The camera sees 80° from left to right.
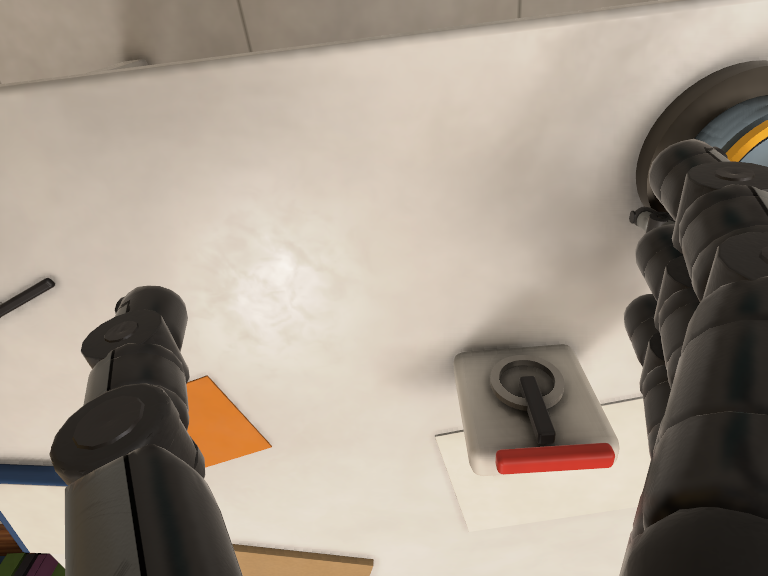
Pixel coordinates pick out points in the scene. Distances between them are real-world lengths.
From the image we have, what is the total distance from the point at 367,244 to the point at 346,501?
0.456m

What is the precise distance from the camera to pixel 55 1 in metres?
1.023

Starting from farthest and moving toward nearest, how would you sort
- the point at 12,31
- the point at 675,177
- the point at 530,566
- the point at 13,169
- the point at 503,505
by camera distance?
1. the point at 12,31
2. the point at 530,566
3. the point at 503,505
4. the point at 13,169
5. the point at 675,177

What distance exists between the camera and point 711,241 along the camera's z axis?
8.0 centimetres

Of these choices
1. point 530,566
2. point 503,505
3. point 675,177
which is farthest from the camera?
point 530,566

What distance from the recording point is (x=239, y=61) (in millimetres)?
377

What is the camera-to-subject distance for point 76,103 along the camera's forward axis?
15.53 inches

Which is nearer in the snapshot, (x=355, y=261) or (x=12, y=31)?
(x=355, y=261)

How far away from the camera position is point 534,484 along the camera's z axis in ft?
2.252

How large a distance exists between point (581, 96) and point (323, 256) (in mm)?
277

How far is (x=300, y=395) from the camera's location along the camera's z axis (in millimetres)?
590

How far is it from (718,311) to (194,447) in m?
0.099

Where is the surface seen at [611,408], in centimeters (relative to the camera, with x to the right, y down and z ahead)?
(29.3, 15.5, 59.5)

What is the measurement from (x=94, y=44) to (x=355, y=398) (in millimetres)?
1062

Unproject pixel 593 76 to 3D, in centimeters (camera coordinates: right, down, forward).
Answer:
(17.3, -17.4, 38.1)

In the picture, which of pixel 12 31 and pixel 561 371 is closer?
pixel 561 371

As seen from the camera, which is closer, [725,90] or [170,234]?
[725,90]

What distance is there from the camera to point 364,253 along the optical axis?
474 mm

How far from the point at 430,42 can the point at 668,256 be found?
0.317 m

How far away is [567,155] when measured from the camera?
417 mm

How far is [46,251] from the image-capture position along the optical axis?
0.475 meters

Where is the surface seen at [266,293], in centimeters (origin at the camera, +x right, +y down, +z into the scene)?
(-12.8, 0.6, 50.3)

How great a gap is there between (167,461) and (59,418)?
2.236 feet
